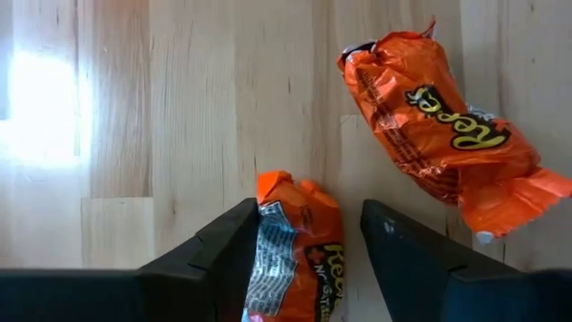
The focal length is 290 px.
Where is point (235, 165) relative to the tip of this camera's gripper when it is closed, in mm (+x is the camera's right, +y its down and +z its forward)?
(-33, -18, 15)

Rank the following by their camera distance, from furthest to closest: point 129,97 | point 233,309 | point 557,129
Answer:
point 129,97 > point 557,129 > point 233,309

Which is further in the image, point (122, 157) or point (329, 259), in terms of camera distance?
point (122, 157)

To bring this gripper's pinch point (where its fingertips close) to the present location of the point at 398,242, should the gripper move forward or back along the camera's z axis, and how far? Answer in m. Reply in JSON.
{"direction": "back", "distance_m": 0.031}

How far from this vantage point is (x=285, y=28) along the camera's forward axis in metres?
0.119

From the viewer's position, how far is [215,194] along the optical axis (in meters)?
0.127

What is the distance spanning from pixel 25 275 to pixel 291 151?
0.300 ft

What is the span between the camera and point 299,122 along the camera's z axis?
117 millimetres

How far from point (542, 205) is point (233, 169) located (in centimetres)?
10.5

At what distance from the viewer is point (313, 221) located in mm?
99

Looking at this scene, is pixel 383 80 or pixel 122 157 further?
pixel 122 157

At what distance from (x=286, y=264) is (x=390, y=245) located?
3.4cm

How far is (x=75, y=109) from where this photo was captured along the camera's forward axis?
0.486 ft

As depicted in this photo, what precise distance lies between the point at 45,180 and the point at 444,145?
190 millimetres

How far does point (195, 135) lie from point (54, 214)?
9.3 centimetres

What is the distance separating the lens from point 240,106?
0.406 ft

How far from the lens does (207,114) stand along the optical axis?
12.8 cm

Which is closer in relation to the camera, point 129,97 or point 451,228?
point 451,228

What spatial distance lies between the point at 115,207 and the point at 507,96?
6.74 inches

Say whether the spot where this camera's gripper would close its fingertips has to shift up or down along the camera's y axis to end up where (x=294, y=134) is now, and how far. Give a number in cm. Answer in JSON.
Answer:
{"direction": "up", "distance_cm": 3.1}

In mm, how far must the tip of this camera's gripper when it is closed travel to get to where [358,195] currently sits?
18

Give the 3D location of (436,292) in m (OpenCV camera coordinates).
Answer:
(0.033, 0.028, 0.063)

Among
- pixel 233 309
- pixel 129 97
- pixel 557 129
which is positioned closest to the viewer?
pixel 233 309

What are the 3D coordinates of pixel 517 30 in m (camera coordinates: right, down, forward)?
(0.078, -0.045, 0.097)

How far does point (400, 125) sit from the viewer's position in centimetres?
9.0

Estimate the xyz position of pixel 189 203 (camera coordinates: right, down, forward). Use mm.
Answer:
(-45, 18, 130)

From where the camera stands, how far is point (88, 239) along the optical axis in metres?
0.146
